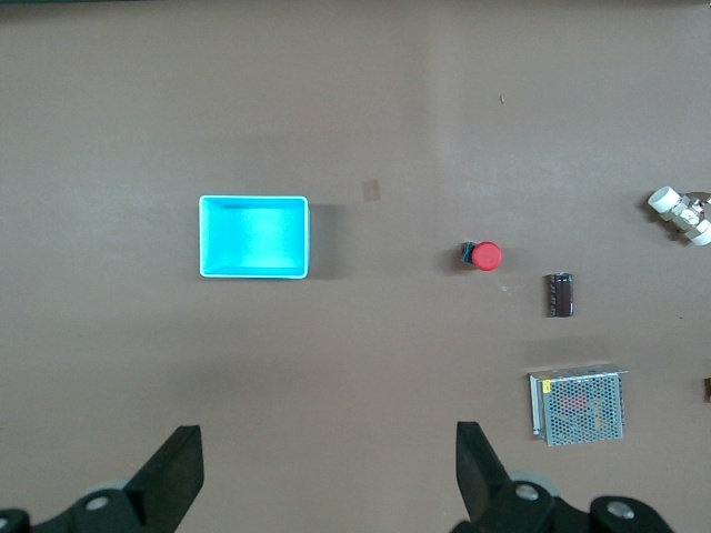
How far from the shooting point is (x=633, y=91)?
2.005 feet

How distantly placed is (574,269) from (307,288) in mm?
397

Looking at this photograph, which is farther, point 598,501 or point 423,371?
point 423,371

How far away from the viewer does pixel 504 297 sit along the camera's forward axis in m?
0.638

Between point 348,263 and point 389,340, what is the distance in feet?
0.427

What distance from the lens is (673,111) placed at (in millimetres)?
612

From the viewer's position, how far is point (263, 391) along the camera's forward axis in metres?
0.655

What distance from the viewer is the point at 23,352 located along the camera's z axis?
0.658 metres

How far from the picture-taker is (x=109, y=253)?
0.644 meters

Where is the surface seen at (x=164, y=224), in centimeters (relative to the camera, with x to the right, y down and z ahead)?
(-28.9, -6.9, 64.0)

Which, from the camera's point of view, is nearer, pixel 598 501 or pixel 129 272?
pixel 598 501

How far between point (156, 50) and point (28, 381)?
0.539 metres

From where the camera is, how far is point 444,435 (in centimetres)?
65.5

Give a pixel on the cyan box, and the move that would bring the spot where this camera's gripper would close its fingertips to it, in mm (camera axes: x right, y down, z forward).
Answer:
[254,238], offset (-144, -111, 474)

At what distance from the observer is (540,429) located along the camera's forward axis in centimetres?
63.3

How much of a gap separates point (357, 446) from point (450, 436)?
143 millimetres

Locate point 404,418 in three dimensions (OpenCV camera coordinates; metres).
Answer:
(0.070, 0.223, 0.654)
